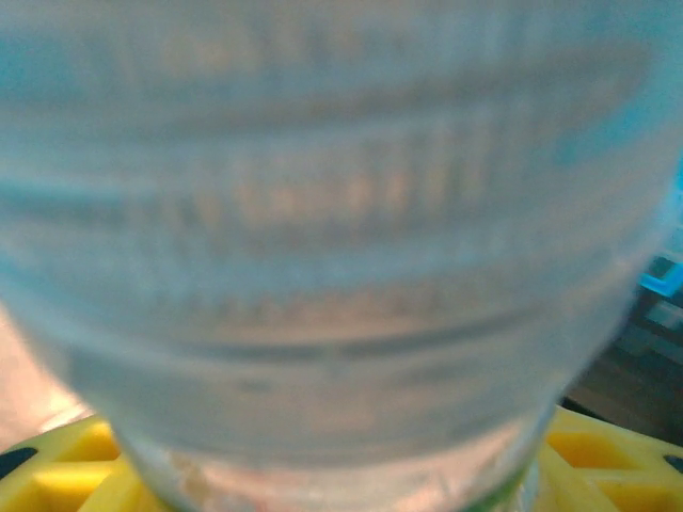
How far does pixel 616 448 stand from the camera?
0.206 ft

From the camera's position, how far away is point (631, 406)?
621 millimetres

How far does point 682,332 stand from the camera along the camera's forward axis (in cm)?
53.9

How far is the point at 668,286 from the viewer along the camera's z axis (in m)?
0.524

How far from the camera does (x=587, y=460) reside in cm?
6.4
